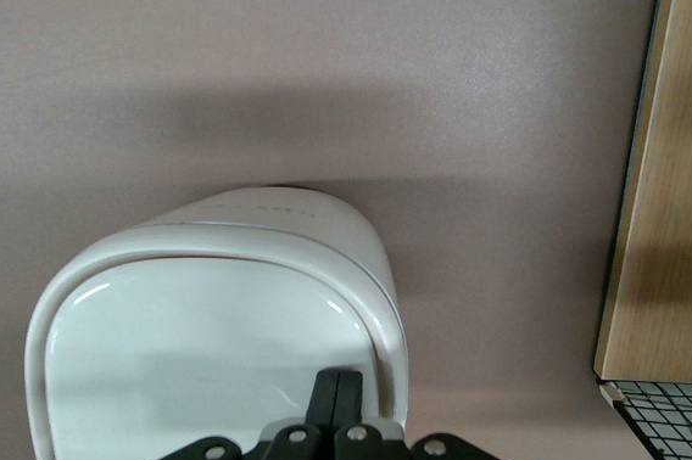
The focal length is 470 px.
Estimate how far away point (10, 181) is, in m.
0.279
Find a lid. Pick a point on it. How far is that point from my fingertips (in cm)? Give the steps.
Where the fingertips would meet: at (343, 386), depth ~ 15.5 cm
Lid: at (179, 346), depth ~ 14.9 cm
Forward = object depth - fingertip depth = 14.9 - 15.5 = -0.6 cm
Right of the fingertips ~ -5.2 cm
Down from the fingertips ~ -1.5 cm
Total distance = sqrt(forward**2 + right**2 + down**2) = sqrt((-0.6)**2 + (-5.2)**2 + (-1.5)**2) = 5.4 cm
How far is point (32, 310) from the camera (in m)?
0.300
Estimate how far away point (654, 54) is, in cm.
24.4
